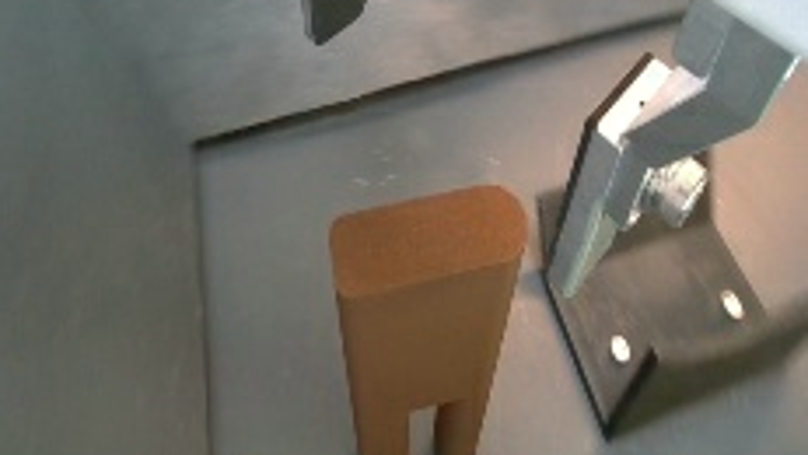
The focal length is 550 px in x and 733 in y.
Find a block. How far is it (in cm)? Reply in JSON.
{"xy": [424, 288], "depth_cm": 16.9}
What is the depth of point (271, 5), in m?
0.38
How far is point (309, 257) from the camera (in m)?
0.35
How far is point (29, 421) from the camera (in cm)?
22.5
